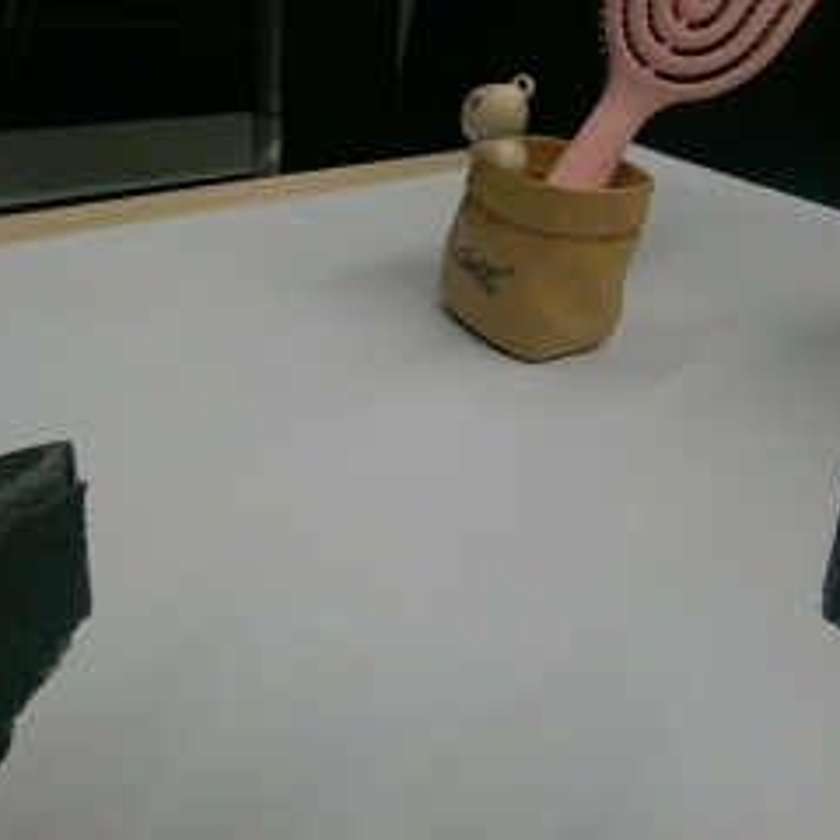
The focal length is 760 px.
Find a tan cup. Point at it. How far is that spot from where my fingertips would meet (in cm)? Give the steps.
Where the fingertips would meet: at (457, 463), depth ≈ 11.2 cm
Tan cup: at (540, 243), depth ≈ 29.9 cm
Ahead = object depth - fingertip depth = 29.9 - 11.2 = 18.7 cm
Right of the fingertips ≈ 5.1 cm
Down from the fingertips ≈ -7.6 cm
Total distance = √(ahead² + right² + down²) = √(18.7² + 5.1² + (-7.6)²) = 20.8 cm
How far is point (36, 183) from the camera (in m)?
1.61
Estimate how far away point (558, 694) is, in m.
0.19
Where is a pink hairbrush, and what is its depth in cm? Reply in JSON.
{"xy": [680, 68], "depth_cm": 28.5}
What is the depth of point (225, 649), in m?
0.19
